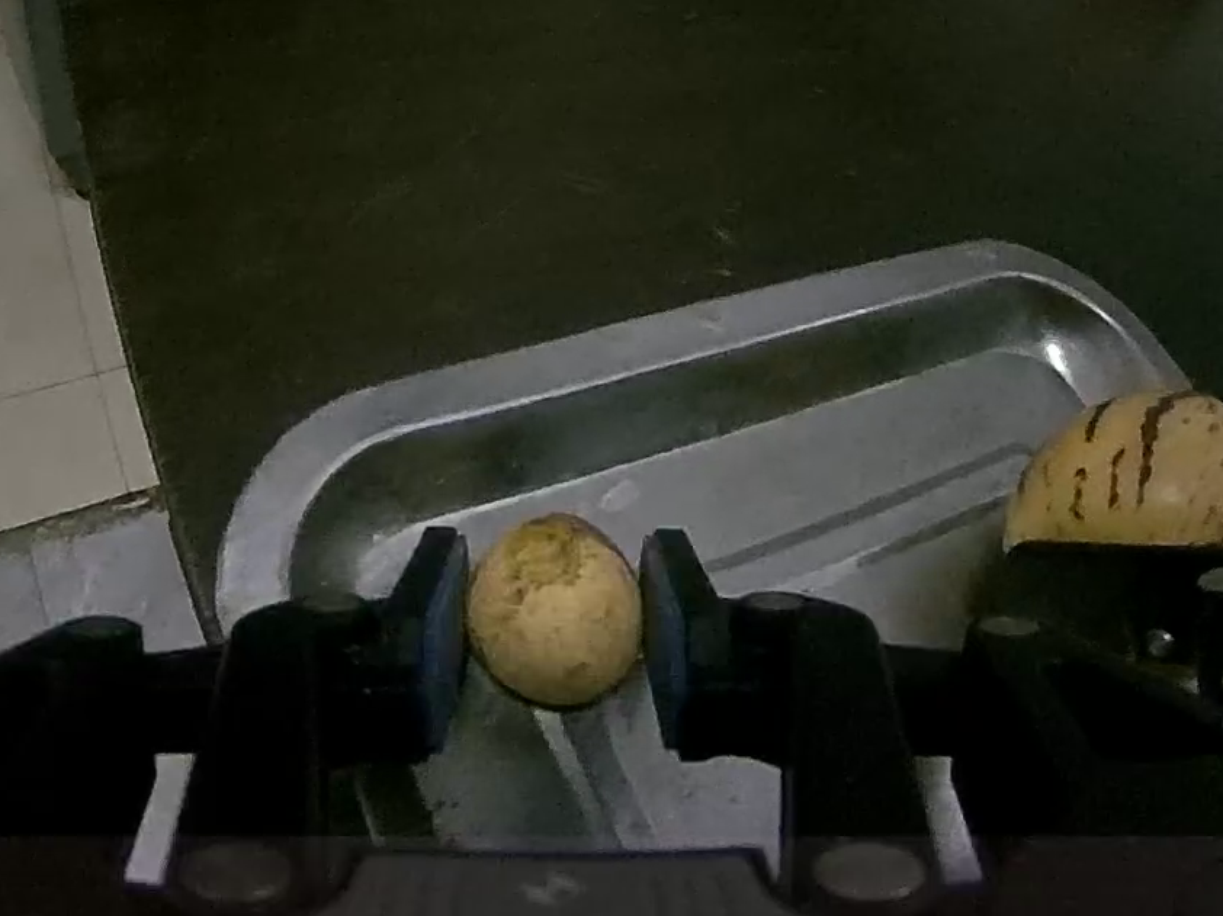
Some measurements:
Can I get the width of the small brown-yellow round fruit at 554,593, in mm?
Around 27mm, I'd say.
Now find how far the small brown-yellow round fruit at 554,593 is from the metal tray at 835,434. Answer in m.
Around 0.087m, point to point.
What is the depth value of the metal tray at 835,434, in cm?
Looks like 21.0cm.
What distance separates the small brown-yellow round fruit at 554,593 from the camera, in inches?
It's roughly 5.7in from the lens.
